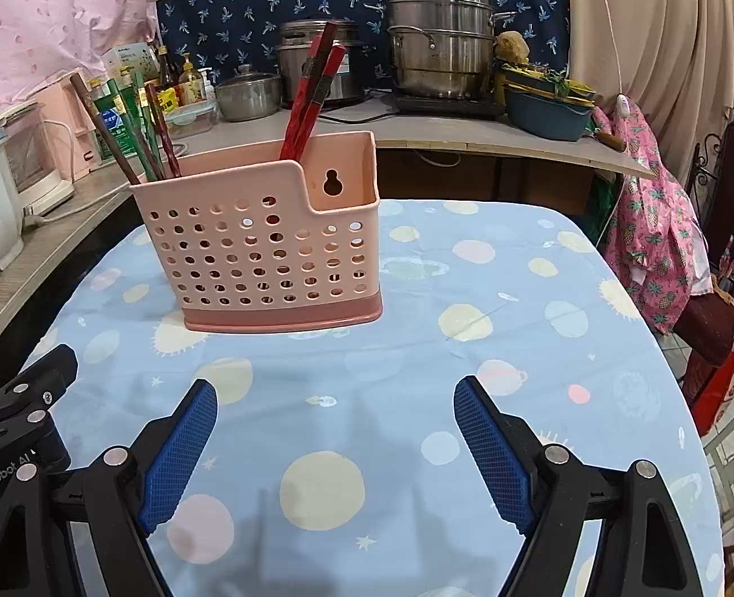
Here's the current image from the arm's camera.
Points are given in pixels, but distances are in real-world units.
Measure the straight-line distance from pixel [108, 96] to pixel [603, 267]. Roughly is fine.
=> 38 in.
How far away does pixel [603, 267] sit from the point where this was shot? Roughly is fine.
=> 14 in.
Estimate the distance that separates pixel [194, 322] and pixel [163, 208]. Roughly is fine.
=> 5 in.
